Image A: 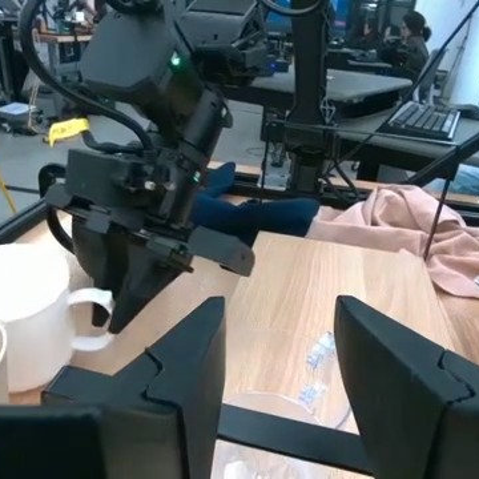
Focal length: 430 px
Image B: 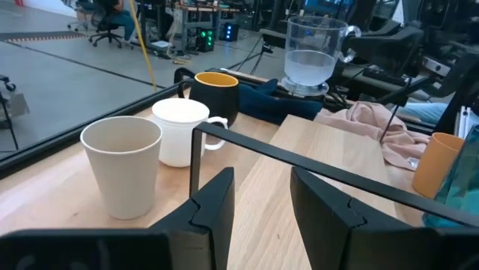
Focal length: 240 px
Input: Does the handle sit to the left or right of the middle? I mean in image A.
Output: left
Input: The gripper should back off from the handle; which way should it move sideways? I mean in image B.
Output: left
